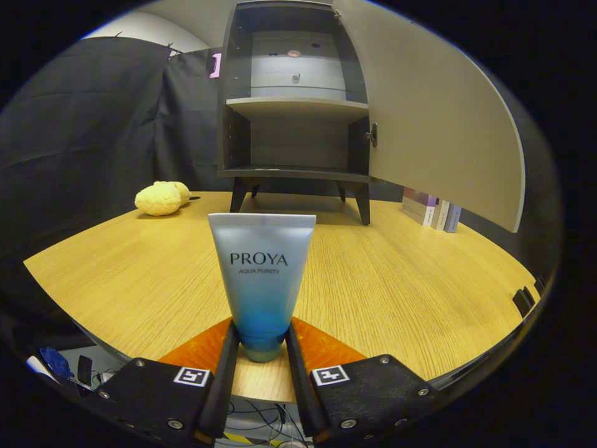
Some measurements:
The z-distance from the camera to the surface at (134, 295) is 16.3 centimetres.
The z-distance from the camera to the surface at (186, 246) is 30.3 centimetres.
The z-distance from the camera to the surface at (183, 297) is 18.2 centimetres.
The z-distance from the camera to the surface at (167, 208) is 44.6 centimetres.
